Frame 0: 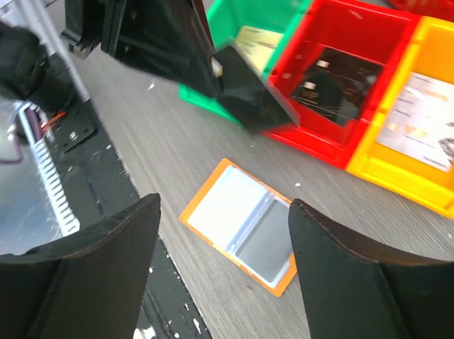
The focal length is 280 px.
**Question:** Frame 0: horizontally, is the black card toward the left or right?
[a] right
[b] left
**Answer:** [a]

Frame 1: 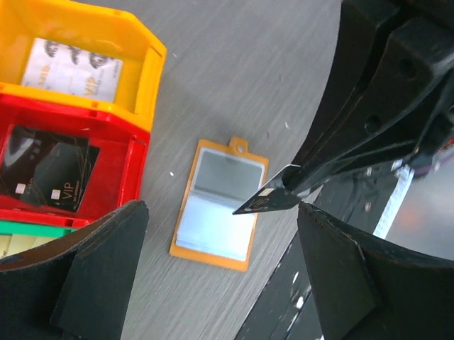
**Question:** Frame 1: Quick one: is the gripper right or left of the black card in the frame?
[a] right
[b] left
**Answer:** [a]

